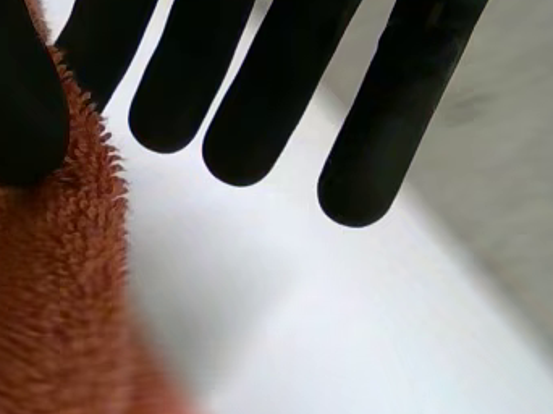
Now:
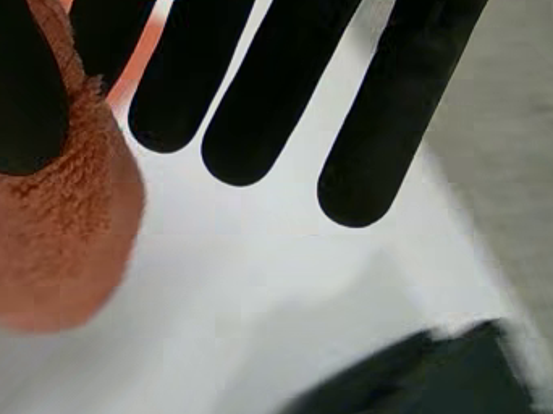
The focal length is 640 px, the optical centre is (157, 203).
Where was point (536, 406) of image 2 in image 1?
out of view
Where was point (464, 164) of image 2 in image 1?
out of view
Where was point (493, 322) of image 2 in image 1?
out of view
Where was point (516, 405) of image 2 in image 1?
out of view
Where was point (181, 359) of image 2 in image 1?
out of view
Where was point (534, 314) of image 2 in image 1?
out of view
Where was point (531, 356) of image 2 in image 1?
out of view
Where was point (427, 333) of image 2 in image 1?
out of view
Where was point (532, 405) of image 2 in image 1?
out of view
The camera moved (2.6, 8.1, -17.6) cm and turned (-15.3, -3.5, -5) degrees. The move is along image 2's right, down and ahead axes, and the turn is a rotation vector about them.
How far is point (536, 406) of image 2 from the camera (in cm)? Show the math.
In image 1: out of view, so can't triangulate
Estimated depth ≈ 38.3 cm
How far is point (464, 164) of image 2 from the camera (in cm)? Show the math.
In image 1: out of view, so can't triangulate
Estimated depth ≈ 61.0 cm
